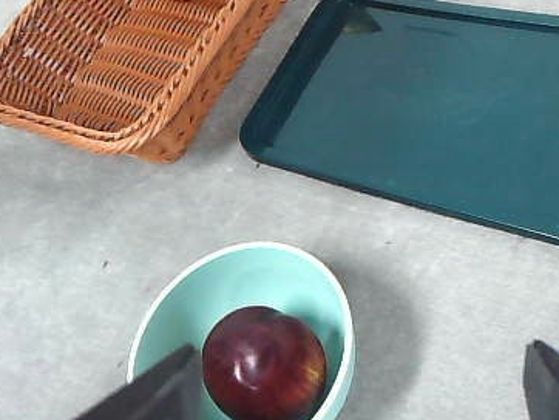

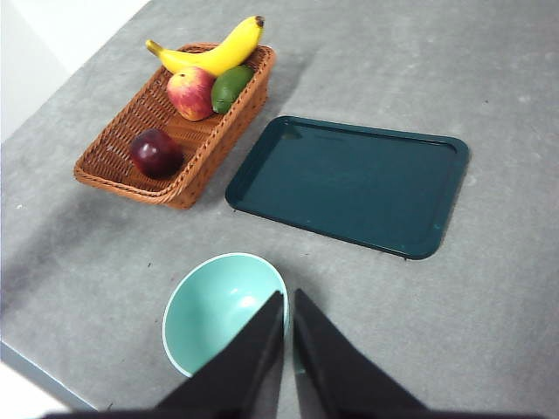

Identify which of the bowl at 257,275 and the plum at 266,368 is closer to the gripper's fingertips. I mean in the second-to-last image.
the plum
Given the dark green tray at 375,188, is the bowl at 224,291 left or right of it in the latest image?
left
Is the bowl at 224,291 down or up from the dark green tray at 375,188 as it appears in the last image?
down
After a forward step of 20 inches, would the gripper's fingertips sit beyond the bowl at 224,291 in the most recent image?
yes
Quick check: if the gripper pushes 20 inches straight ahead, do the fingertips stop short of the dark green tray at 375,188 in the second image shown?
no
